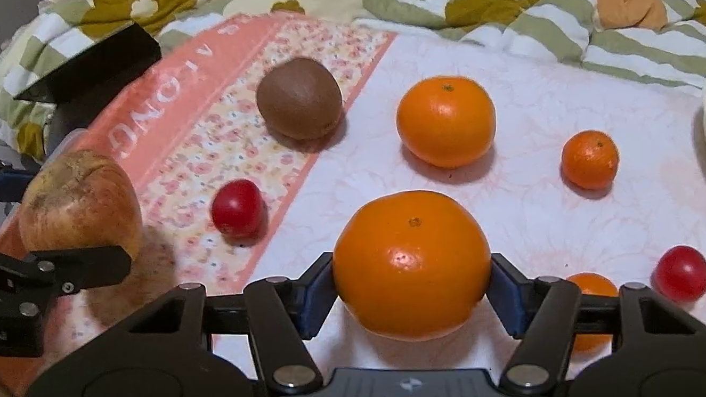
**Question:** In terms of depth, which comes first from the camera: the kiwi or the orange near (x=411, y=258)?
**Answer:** The orange.

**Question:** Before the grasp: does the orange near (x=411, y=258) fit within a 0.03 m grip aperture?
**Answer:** No.

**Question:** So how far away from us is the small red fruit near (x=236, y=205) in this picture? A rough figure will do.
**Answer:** 0.19 m.

